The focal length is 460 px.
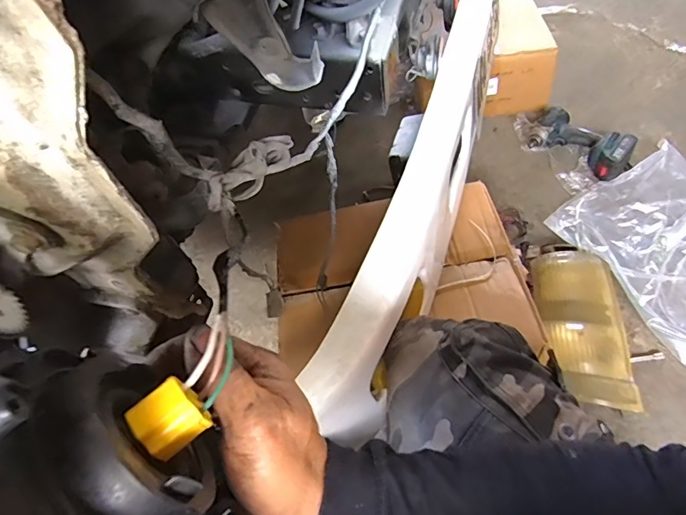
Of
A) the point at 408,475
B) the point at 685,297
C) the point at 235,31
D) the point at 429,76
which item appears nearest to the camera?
the point at 408,475

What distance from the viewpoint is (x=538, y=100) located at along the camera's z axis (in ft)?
3.83

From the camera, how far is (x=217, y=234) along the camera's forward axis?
1.20 m

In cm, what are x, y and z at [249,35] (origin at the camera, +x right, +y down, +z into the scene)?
(-9.4, -22.6, 45.4)

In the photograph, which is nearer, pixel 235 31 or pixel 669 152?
pixel 235 31

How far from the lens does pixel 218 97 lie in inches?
32.23

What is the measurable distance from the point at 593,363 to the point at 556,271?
0.18 m

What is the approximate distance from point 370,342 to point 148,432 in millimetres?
331

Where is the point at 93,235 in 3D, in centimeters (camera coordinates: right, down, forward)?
(-14.2, -1.4, 27.1)

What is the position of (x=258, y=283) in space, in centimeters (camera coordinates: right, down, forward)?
(-19.1, 5.6, 107.2)

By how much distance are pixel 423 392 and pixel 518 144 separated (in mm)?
885

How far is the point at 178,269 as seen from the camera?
512mm

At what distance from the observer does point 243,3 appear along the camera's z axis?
1.351ft

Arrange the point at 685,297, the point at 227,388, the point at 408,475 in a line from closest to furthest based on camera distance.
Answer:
the point at 227,388 < the point at 408,475 < the point at 685,297

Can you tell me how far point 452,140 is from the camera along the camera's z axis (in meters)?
0.68

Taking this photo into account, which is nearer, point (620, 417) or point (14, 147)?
point (14, 147)

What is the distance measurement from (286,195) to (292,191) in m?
0.02

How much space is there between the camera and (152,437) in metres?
0.20

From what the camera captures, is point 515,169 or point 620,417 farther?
point 515,169

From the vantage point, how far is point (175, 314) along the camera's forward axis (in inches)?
16.02

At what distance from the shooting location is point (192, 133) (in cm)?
81.2

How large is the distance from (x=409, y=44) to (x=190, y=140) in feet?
1.46

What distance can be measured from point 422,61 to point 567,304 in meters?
0.52
